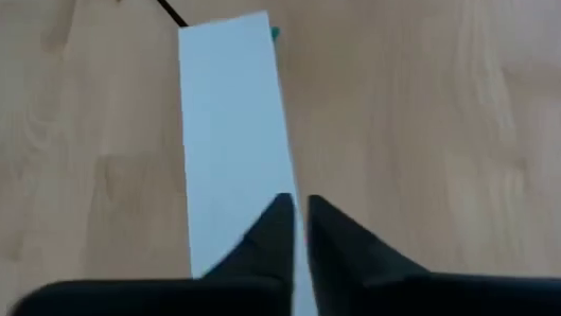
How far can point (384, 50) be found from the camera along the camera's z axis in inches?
9.29

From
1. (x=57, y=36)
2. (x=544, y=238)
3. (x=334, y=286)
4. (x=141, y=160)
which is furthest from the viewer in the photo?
(x=57, y=36)

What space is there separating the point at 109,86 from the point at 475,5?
26.6 centimetres

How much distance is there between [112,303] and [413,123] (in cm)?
21.2

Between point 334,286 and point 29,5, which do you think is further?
point 29,5

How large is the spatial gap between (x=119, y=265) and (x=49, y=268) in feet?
0.158

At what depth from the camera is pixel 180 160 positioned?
0.226 meters

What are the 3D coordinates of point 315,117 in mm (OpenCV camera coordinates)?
(23, -27, 226)

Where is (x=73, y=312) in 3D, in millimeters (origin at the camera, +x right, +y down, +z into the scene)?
(-22, 16, 35)

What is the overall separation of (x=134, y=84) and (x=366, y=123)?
0.167 m

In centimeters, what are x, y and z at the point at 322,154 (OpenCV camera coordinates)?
(2.6, -0.2, 21.9)

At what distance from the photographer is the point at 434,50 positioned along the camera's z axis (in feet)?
0.761

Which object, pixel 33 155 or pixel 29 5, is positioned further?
pixel 29 5

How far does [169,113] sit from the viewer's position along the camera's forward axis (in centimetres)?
23.7

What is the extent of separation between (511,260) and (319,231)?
0.156m

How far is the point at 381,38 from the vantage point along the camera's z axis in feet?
0.783

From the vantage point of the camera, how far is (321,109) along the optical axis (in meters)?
0.228

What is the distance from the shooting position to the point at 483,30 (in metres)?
0.233

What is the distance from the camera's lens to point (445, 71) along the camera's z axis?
227mm

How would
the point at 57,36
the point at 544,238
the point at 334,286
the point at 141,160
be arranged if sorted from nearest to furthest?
1. the point at 334,286
2. the point at 544,238
3. the point at 141,160
4. the point at 57,36

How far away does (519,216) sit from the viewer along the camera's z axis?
196 mm

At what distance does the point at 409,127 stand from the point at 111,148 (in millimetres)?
199

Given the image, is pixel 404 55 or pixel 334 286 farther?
pixel 404 55
